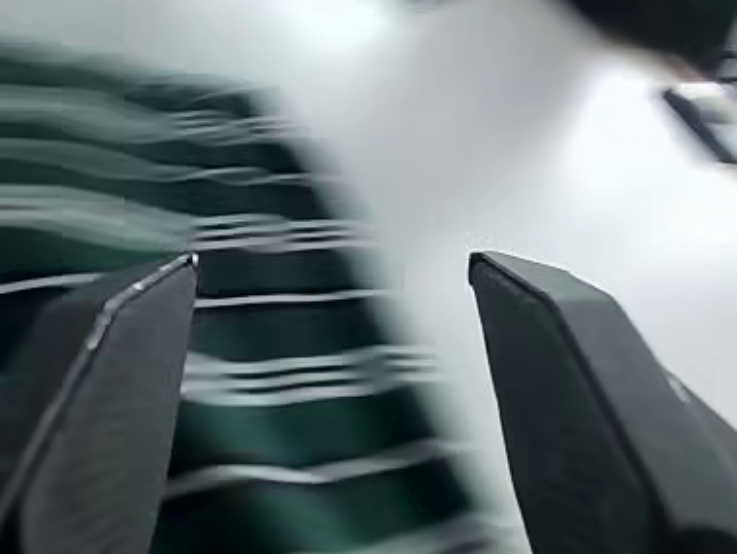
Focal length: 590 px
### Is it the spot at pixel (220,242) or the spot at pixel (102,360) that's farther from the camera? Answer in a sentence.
Comparing the spot at pixel (220,242) with the spot at pixel (102,360), the object at greater depth is the spot at pixel (220,242).

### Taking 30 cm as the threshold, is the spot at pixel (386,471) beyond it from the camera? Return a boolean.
False

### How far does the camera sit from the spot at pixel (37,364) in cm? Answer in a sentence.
The estimated depth of the spot at pixel (37,364) from the camera is 5.9 cm.

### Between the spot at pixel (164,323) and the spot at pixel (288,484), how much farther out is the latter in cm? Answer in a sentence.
From the viewpoint, the spot at pixel (288,484) is farther than the spot at pixel (164,323) by approximately 5.8 cm.

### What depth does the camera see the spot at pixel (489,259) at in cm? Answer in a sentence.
The distance between the lens and the spot at pixel (489,259) is 9.3 cm.

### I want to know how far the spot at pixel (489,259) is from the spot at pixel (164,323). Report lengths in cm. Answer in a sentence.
Measured in 3D, the distance from the spot at pixel (489,259) to the spot at pixel (164,323) is 5.0 cm.

